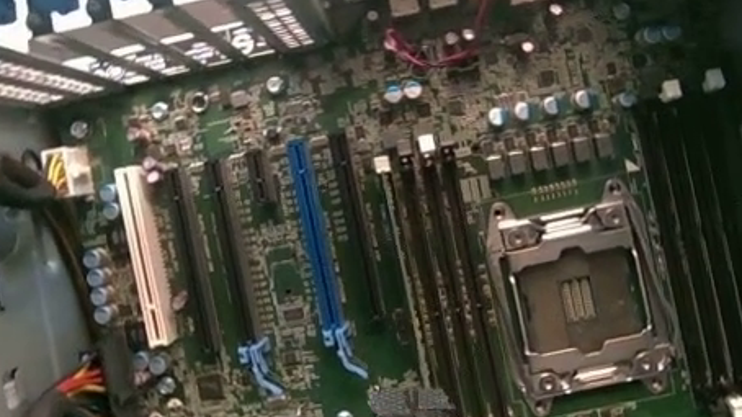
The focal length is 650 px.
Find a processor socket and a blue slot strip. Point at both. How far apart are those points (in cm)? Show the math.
Processor socket: at (582, 316), depth ~ 30.6 cm
Blue slot strip: at (306, 187), depth ~ 30.8 cm
Difference across the image ~ 14.6 cm
Depth difference = 30.8 - 30.6 = 0.2 cm
Straight-line distance = sqrt(difference across the image**2 + depth difference**2) = sqrt(14.6**2 + 0.2**2) = 14.6 cm
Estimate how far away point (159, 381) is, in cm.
31.6
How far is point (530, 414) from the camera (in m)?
0.308
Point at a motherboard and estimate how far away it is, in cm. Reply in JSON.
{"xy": [327, 231], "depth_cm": 31.5}
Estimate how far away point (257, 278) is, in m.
0.316
